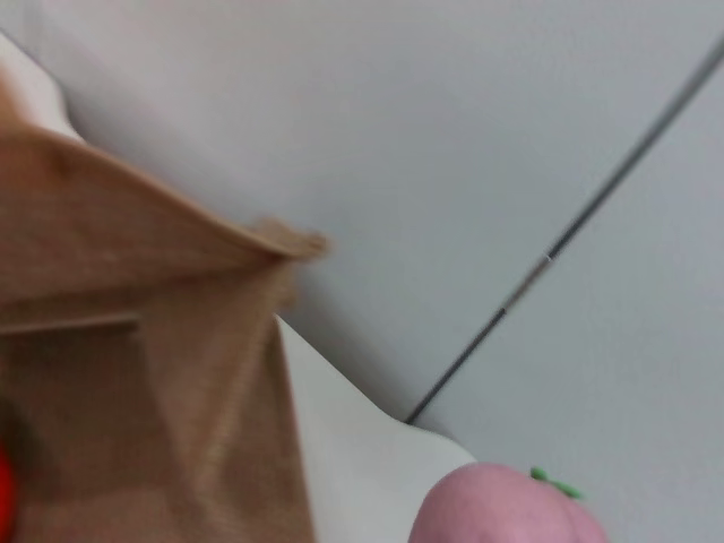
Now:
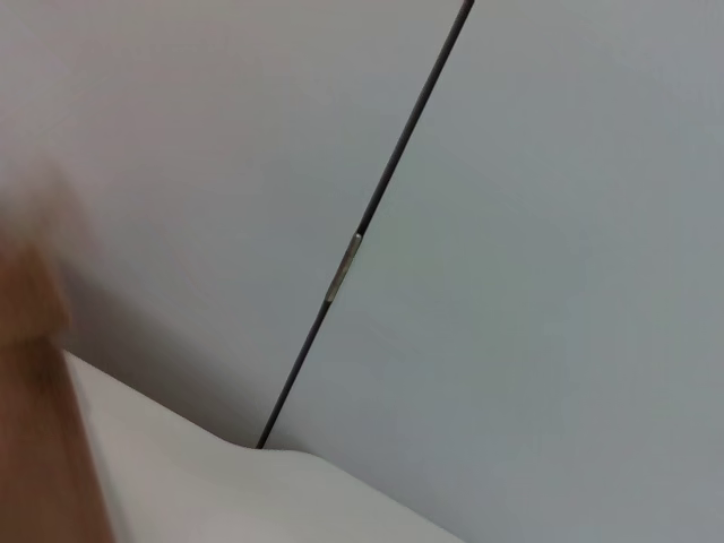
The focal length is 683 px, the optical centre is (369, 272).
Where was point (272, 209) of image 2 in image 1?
[472, 211]
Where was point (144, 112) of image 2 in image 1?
[377, 105]
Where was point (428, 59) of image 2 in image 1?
[661, 106]
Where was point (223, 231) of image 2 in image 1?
[421, 220]
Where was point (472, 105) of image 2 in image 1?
[695, 156]
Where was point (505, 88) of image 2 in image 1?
out of view
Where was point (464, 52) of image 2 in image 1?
[699, 107]
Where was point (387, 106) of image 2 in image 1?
[608, 141]
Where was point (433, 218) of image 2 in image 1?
[629, 251]
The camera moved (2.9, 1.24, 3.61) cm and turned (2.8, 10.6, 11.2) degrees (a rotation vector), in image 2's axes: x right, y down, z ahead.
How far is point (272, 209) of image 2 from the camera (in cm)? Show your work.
In image 1: (472, 211)
Lens distortion: small
Without the rotation = (472, 211) rotated by (-2.8, -10.6, -11.2) degrees = (335, 238)
Shift in x = 335 − 272 = 63 px
Pixels from centre = 335 − 369 = -34 px
Depth = (focal length × move right − pixels from centre × move ahead) ÷ shift = (683 × 2.9 − (-34) × 3.61) ÷ 63 = (1980.7 − (-122.74)) ÷ 63 = 2103.44 ÷ 63 = 33.4 cm
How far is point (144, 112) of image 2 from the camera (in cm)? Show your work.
In image 1: (377, 105)
Lens distortion: small
Without the rotation = (377, 105) rotated by (-2.8, -10.6, -11.2) degrees = (221, 151)
Shift in x = 221 − 144 = 77 px
Pixels from centre = 221 − 369 = -148 px
Depth = (focal length × move right − pixels from centre × move ahead) ÷ shift = (683 × 2.9 − (-148) × 3.61) ÷ 77 = (1980.7 − (-534.28)) ÷ 77 = 2514.98 ÷ 77 = 32.7 cm
